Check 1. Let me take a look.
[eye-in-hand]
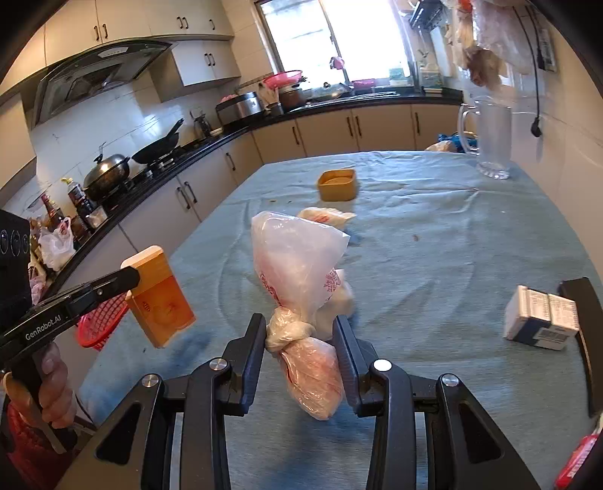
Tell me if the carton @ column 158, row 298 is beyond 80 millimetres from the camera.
Yes

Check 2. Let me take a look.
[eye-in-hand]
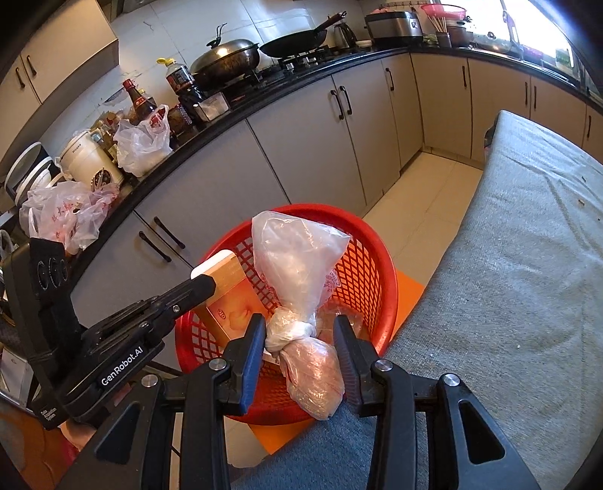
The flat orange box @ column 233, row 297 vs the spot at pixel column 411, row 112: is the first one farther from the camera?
No

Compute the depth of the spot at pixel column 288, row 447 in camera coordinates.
111 millimetres

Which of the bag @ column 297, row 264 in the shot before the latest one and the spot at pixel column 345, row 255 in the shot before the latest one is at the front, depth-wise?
The bag @ column 297, row 264 in the shot before the latest one

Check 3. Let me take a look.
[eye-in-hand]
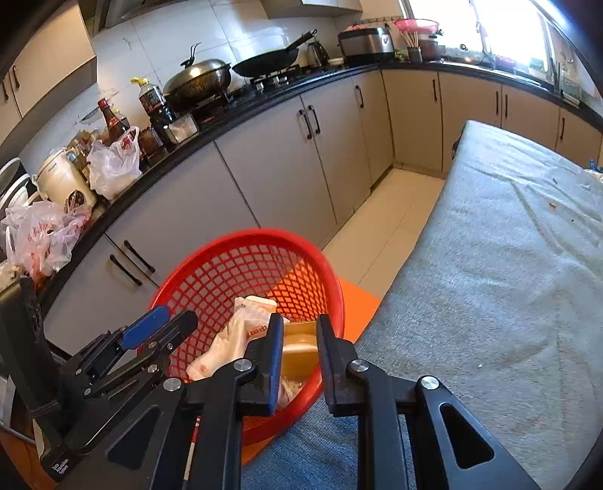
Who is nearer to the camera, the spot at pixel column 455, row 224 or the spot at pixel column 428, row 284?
The spot at pixel column 428, row 284

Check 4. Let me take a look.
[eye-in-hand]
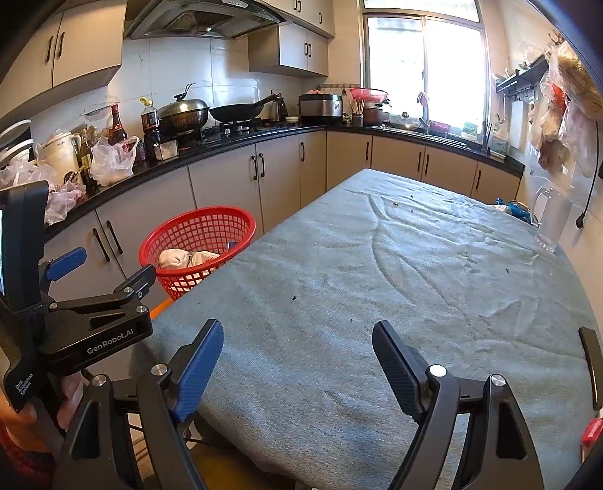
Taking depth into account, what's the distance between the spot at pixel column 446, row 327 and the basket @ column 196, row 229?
456 millimetres

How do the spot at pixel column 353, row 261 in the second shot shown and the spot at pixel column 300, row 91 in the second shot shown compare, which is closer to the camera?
The spot at pixel column 353, row 261 in the second shot shown

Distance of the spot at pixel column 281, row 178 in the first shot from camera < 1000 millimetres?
Yes

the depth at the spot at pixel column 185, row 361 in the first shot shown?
203 millimetres

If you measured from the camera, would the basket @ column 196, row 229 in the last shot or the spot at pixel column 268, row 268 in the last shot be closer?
The spot at pixel column 268, row 268 in the last shot

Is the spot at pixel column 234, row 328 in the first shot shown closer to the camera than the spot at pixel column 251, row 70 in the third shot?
Yes

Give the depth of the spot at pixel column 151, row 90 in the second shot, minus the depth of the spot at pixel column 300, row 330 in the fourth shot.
440 millimetres

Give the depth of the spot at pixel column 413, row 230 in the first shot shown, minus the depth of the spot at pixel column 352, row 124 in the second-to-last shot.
-705 millimetres

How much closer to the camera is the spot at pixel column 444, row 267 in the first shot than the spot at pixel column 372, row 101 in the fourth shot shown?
1264 millimetres

